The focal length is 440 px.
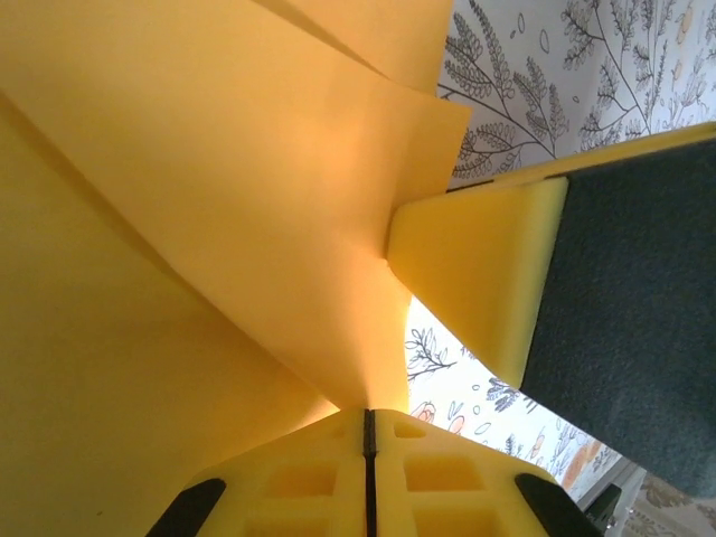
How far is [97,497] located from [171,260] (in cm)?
4.1

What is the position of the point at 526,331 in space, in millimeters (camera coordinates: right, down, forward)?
(26, 10, 69)

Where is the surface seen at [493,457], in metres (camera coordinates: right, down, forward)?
(0.021, 0.030, 0.068)

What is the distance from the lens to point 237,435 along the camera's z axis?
0.086m

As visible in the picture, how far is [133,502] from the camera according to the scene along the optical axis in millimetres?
75

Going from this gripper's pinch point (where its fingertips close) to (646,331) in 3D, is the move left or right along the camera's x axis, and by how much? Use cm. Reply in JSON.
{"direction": "right", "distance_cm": 4.0}

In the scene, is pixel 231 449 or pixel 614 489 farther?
pixel 614 489

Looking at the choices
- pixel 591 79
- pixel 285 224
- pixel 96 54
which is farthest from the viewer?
pixel 591 79

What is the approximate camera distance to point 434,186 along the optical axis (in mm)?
97

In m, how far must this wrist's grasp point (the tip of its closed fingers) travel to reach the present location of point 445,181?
0.057

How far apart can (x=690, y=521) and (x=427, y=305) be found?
71.8cm

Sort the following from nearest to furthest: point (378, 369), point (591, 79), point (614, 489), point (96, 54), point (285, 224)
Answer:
point (96, 54) < point (285, 224) < point (378, 369) < point (591, 79) < point (614, 489)

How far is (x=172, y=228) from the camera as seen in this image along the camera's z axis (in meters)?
0.064

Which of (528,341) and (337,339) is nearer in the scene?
(528,341)

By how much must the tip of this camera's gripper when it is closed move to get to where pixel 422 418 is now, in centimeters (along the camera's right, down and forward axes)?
(1.7, 1.2, 4.0)

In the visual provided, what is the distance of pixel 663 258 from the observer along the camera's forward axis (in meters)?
0.060

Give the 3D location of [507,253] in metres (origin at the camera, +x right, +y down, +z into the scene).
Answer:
(0.023, -0.002, 0.068)

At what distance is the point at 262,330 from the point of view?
0.081m

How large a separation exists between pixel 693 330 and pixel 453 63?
0.068 metres

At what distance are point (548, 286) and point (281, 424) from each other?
6.1 centimetres

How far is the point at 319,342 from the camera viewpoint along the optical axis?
0.298 feet

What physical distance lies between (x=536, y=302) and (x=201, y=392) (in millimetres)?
59

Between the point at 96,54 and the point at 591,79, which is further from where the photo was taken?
the point at 591,79

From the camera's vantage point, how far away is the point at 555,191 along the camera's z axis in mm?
63

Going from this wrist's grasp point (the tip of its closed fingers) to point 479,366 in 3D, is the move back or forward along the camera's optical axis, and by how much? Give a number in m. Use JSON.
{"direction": "forward", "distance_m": 0.055}

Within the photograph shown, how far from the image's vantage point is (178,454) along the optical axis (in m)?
0.078
